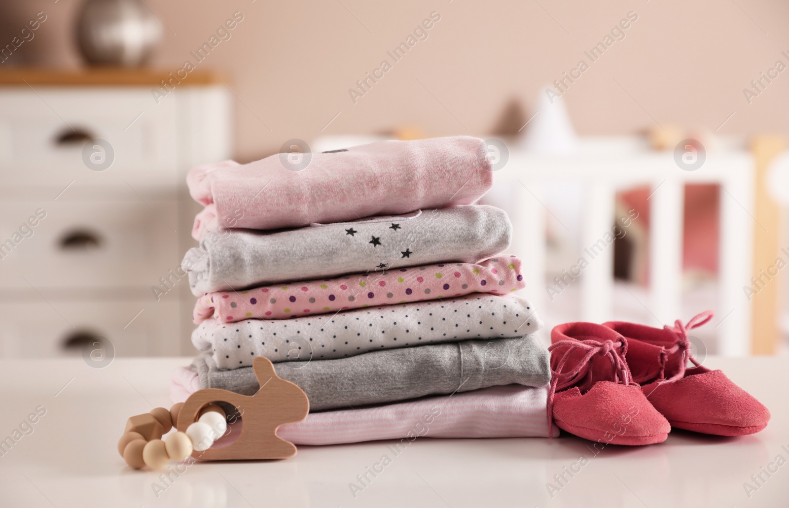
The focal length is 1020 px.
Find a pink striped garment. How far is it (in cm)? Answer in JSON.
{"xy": [413, 415], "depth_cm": 61.1}
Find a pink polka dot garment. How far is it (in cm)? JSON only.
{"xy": [363, 291], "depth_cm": 61.9}
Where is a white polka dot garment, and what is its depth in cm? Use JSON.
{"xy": [367, 329], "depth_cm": 61.4}
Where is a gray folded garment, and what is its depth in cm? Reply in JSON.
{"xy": [397, 373], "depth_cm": 60.9}
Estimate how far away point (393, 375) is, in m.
0.608
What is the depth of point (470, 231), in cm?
62.6
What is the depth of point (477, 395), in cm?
62.1
